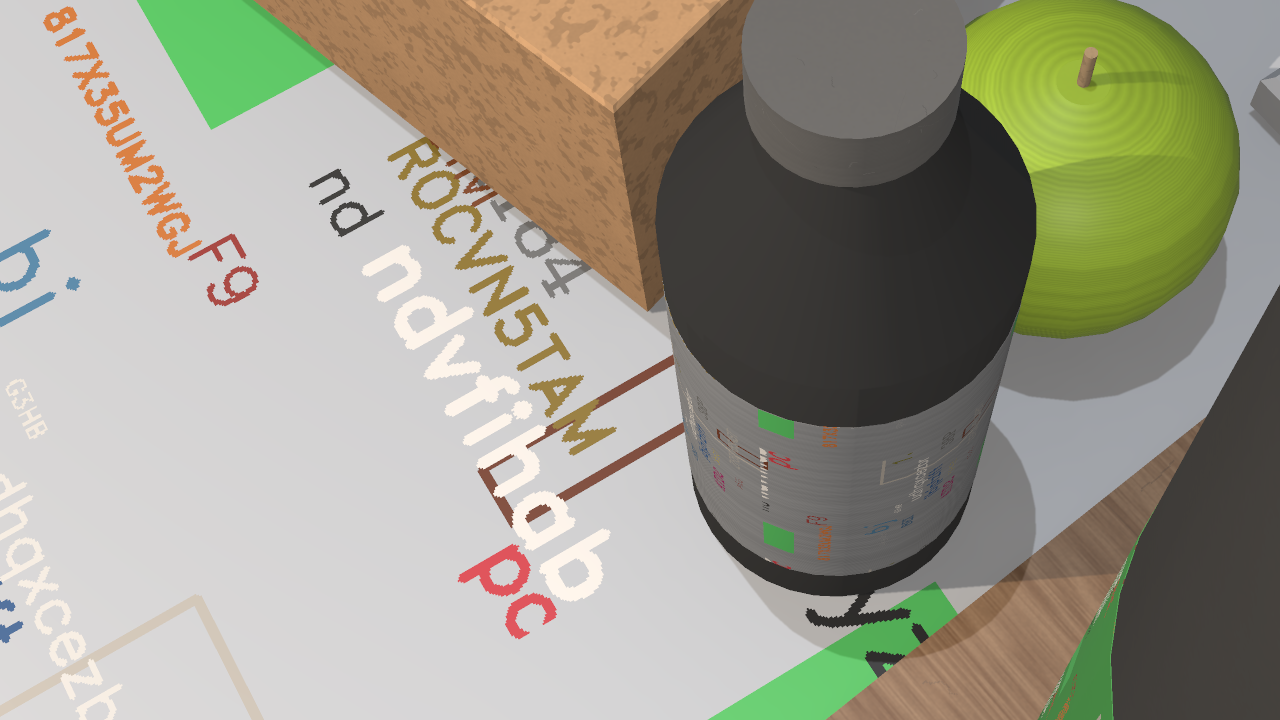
<question>What depth would a depth sensor at the camera report for the bottle at column 842, row 290?
A. 16 cm
B. 27 cm</question>
<answer>B. 27 cm</answer>
<question>In three-dimensional space, how far apart are the bottle at column 842, row 290 and point column 606, row 107?
A. 8 cm
B. 4 cm
C. 6 cm
D. 3 cm</question>
<answer>A. 8 cm</answer>
<question>Distance of point column 706, row 89 relative to point column 829, row 32?
A. 16 cm
B. 11 cm
C. 8 cm
D. 24 cm</question>
<answer>B. 11 cm</answer>
<question>Point column 606, row 107 vs point column 1267, row 498, which is nearer the lens?
A. point column 606, row 107
B. point column 1267, row 498</question>
<answer>B. point column 1267, row 498</answer>
<question>Seen from the camera, which is farther off, point column 829, row 32 or point column 1063, row 224?
A. point column 1063, row 224
B. point column 829, row 32</question>
<answer>A. point column 1063, row 224</answer>
<question>Depth of point column 1201, row 127 from the viewer?
A. 345 cm
B. 75 cm
C. 35 cm
D. 161 cm</question>
<answer>C. 35 cm</answer>
<question>What's the z-distance of point column 706, row 89 from the camera?
A. 36 cm
B. 92 cm
C. 57 cm
D. 22 cm</question>
<answer>A. 36 cm</answer>
<question>In this picture, how far from the camera is point column 131, row 320?
A. 42 cm
B. 190 cm
C. 20 cm
D. 89 cm</question>
<answer>A. 42 cm</answer>
